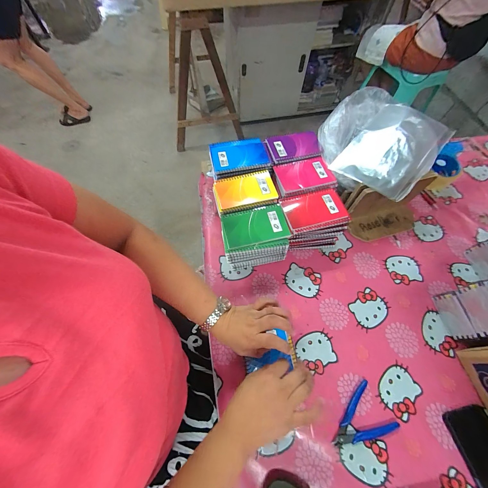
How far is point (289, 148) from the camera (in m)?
0.560
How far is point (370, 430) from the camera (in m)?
0.408
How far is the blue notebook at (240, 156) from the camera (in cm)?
55.5
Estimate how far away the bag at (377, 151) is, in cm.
55.1
